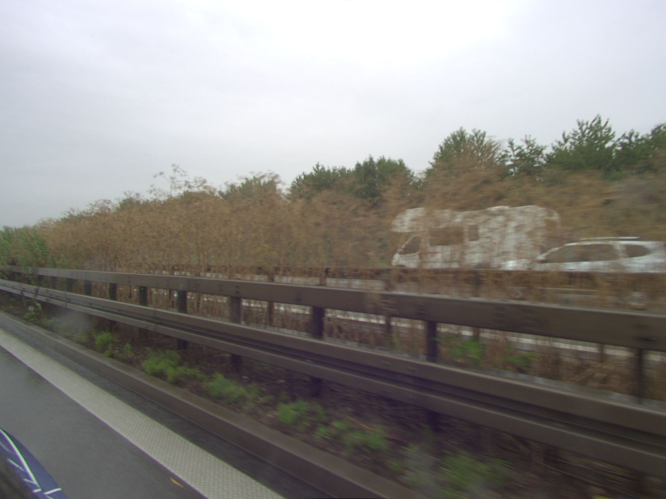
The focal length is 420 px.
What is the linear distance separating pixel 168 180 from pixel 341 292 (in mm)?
4981

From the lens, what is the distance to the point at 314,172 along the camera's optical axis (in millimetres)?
45070

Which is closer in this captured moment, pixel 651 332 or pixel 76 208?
pixel 651 332

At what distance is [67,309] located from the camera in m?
10.9

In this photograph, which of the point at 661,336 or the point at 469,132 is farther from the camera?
the point at 469,132

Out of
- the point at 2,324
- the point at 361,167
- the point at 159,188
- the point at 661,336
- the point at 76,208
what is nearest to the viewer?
the point at 661,336

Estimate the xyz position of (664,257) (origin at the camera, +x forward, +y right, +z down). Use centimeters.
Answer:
(260, 214, 5)

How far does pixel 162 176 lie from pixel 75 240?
398cm

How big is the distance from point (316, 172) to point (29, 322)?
123 ft

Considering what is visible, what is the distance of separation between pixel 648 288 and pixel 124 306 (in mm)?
11166

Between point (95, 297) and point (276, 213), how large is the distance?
309 inches

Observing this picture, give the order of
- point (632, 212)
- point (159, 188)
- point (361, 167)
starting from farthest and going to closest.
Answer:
point (361, 167) > point (159, 188) > point (632, 212)

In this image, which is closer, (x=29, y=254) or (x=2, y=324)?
(x=2, y=324)

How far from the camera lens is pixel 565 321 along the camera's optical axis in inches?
93.0

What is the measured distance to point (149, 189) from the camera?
8.43m

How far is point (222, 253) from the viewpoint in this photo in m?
6.36

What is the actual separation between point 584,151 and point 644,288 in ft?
103

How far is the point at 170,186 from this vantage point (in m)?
8.88

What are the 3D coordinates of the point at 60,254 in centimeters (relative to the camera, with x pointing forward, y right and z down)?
(1196, -763, 12)

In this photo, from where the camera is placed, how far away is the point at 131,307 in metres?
11.2

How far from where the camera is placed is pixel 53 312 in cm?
1007

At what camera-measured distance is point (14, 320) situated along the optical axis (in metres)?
8.86

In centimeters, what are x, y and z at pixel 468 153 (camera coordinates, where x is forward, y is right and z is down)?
(334, 111, -76)
